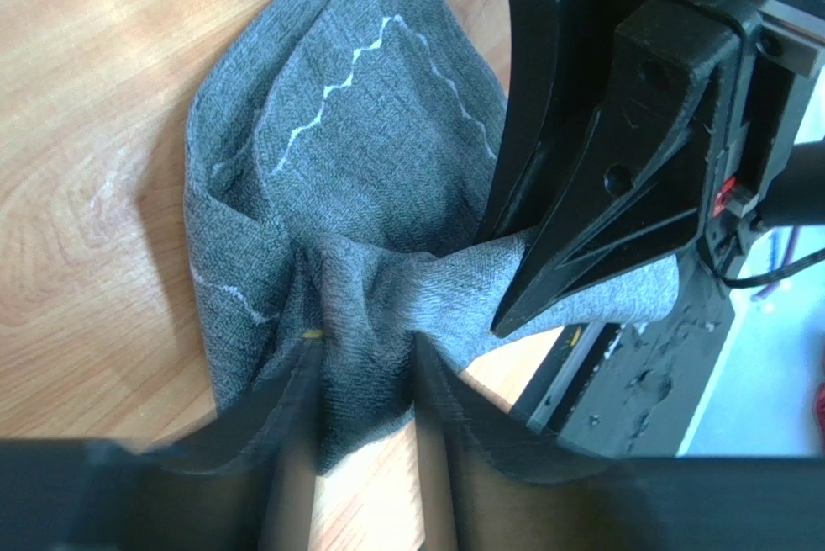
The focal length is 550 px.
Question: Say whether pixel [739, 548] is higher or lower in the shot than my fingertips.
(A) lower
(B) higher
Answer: (A) lower

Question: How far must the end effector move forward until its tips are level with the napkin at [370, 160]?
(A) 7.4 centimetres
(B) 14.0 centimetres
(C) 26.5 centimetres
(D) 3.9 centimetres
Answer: (A) 7.4 centimetres

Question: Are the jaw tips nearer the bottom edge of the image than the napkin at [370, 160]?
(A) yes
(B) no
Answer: (A) yes

